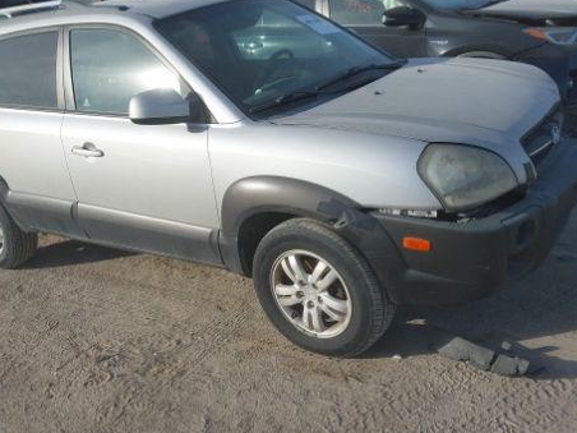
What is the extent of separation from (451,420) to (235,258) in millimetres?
1340

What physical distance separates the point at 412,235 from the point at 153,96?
1436 mm

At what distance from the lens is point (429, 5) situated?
6.86 m

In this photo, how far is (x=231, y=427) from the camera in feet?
10.1

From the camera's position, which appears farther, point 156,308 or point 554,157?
point 156,308

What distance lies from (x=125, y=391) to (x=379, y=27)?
15.9 feet

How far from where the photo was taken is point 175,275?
15.3 ft

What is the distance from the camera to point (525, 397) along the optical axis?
10.0ft

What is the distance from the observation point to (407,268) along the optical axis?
308 centimetres

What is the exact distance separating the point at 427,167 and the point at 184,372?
5.23 feet

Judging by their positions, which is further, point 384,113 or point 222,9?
point 222,9

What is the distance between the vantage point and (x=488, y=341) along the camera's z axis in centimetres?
350

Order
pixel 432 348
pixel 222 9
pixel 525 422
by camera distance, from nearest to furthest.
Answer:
pixel 525 422 < pixel 432 348 < pixel 222 9

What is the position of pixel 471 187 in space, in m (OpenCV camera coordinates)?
(0.77, -0.12, 2.98)

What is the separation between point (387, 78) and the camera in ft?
13.2

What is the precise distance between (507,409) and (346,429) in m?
0.69

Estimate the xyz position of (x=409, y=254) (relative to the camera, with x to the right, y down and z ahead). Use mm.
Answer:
(521, 166, 3039)

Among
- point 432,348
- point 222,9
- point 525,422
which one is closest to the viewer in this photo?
point 525,422

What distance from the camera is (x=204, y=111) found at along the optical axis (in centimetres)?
354

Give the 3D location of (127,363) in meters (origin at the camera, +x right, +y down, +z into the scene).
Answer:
(-0.86, 0.78, 3.67)

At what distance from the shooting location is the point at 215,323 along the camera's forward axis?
396cm

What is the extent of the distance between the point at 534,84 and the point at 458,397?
1.80m

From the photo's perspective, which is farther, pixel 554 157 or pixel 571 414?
pixel 554 157
